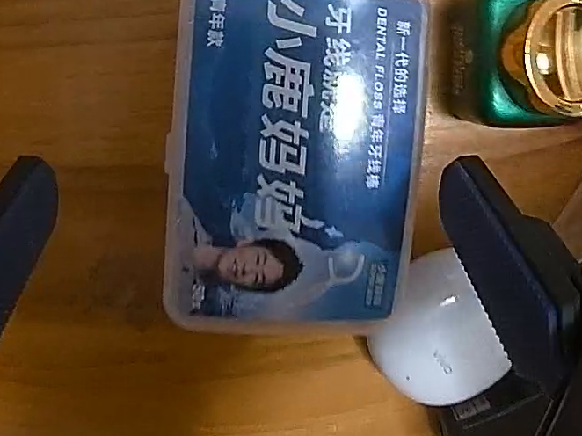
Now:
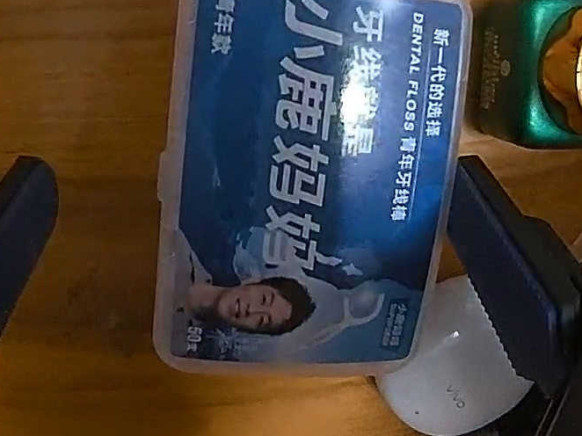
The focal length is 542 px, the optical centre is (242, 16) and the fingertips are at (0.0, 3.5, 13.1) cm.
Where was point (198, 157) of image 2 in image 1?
[198, 134]
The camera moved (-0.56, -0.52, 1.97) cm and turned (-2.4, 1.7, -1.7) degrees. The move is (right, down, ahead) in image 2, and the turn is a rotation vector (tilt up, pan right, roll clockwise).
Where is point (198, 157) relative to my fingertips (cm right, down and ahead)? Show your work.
In image 1: (198, 134)
Lens distortion: small
Without the rotation = (198, 134) rotated by (2.4, -1.7, 1.7) degrees = (179, 109)
Disparity in y = 109 - 157 = -48 px
Pixels from centre = 109 - 16 = 93 px
Depth = (focal length * move down - pixels from centre * move ahead) / disparity = (542 * (-0.52) - 93 * 1.97) / (-48) = (-281.84 - 183.21) / (-48) = -465.05 / (-48) = 9.7 cm
Right of the camera = (x - centre x) * depth / focal length = (198 - 242) * 9.7 / 542 = -0.8 cm
Down from the camera = (y - centre y) * depth / focal length = (157 - 16) * 9.7 / 542 = 2.5 cm
From the fingertips = (right, down, depth) - fingertips = (-0.8, 2.5, 9.7) - (0.0, 3.5, 13.1) = (-0.8, -1.0, -3.4) cm
Between the fingers? maybe
